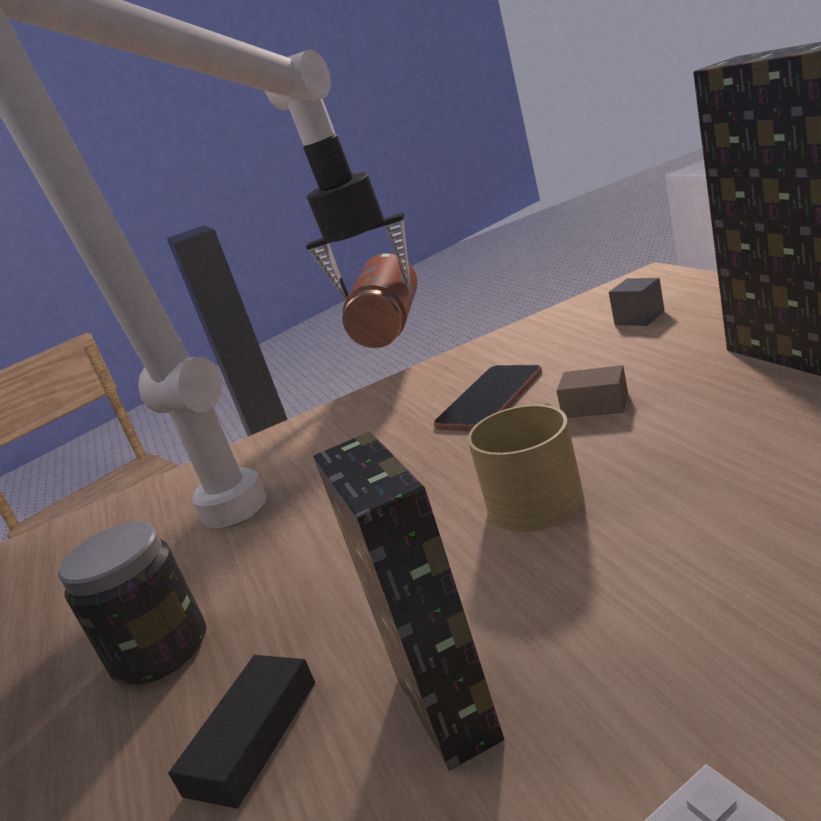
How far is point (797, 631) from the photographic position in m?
0.47

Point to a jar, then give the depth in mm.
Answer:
(378,302), 960 mm

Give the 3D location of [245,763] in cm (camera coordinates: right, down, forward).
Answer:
(-10.2, 21.7, 47.3)

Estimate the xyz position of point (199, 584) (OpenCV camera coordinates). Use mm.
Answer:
(-194, 160, 707)

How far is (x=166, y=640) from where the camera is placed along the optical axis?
58.8 centimetres

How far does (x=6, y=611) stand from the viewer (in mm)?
763

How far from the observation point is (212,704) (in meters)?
0.56

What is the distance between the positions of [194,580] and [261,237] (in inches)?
164.13

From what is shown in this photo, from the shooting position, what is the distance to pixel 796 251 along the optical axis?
2.290 ft

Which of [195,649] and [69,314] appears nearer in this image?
[195,649]

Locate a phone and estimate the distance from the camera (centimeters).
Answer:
(488, 396), 88.4 centimeters

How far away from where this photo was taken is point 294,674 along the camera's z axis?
524mm

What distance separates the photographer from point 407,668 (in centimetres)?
43.3

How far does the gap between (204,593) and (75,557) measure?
0.437ft

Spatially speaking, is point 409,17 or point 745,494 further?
point 409,17

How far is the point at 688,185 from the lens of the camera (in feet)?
9.39

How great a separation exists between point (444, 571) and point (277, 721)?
0.19m

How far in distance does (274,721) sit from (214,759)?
0.04m

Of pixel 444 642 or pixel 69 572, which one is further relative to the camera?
pixel 69 572
